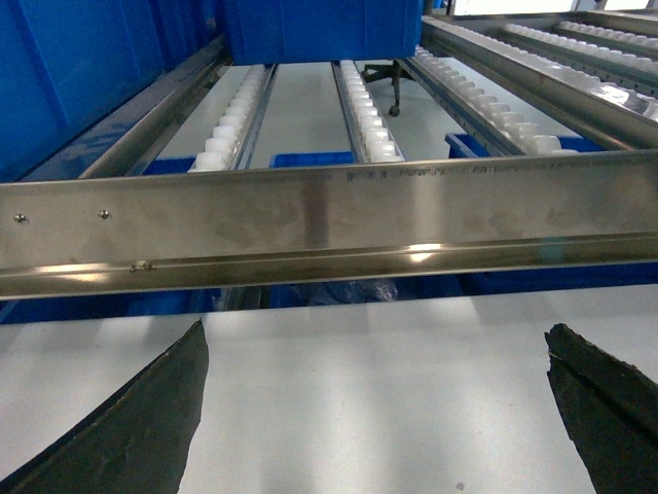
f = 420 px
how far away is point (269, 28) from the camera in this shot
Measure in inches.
It's about 26.5 inches away.

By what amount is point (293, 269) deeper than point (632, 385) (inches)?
9.4 inches, approximately.

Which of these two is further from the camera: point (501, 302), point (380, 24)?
Point (380, 24) sits farther back.

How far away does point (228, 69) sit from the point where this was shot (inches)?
27.9 inches from the camera.

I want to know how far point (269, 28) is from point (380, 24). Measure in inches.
Roughly 7.2 inches.

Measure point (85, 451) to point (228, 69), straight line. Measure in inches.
roughly 29.5 inches

